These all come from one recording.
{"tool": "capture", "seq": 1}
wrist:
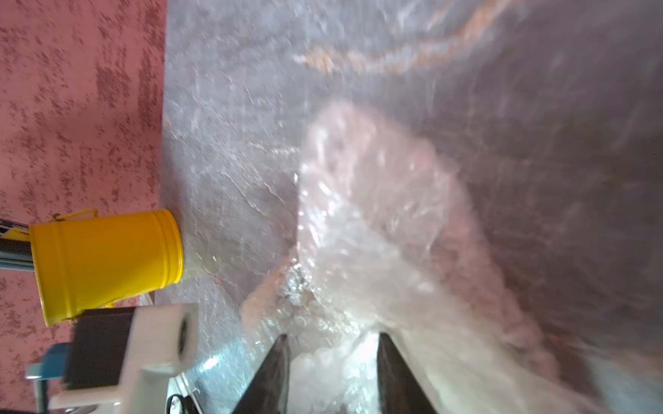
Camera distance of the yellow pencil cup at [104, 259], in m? around 0.26 m
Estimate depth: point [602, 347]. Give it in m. around 0.08 m
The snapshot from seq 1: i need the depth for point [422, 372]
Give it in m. around 0.12 m
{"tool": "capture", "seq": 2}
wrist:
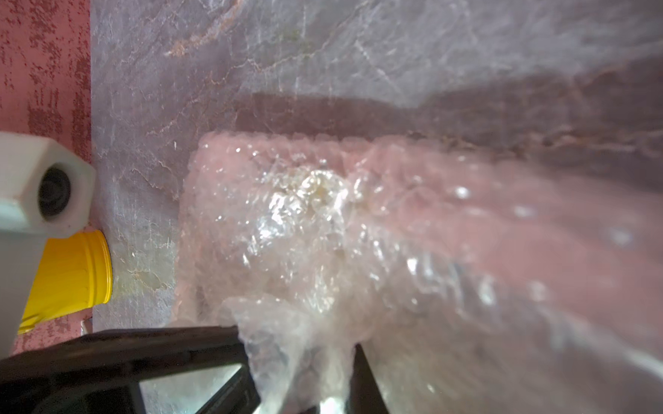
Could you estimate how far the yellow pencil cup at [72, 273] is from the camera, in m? around 0.29 m
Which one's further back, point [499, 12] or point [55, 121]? point [55, 121]
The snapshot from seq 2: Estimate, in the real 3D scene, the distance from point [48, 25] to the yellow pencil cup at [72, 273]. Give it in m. around 0.29 m
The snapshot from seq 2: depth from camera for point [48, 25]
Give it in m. around 0.32 m
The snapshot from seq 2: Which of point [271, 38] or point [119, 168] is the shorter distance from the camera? point [271, 38]
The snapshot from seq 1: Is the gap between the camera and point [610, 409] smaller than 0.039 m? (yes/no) no
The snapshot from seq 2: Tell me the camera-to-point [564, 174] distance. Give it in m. around 0.07 m
